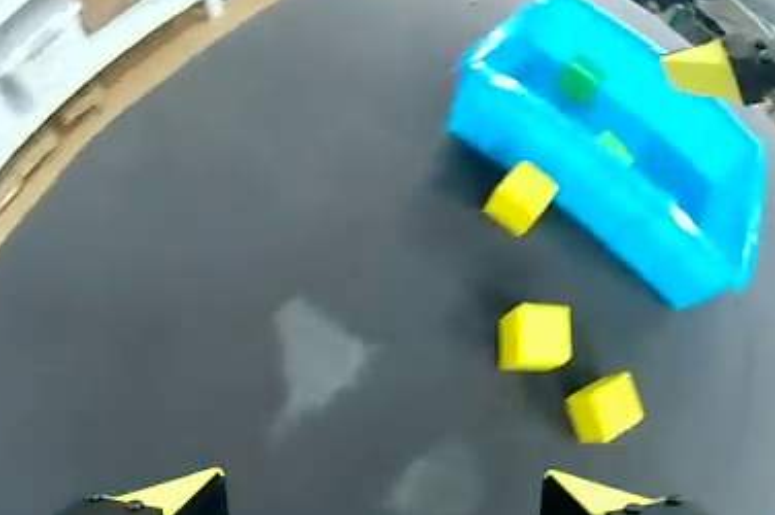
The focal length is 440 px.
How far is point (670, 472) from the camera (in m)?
0.240
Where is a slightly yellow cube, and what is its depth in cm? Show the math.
Pixel: (534, 332)
Edge pixels: (535, 303), (535, 369)
Apparent size = 369 - 303 = 66 px
True size ~ 3.6 cm
Depth = focal length * true size / apparent size = 440 * 3.6 / 66 = 24.0 cm
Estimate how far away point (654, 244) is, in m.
0.235
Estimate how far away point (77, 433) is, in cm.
21.5
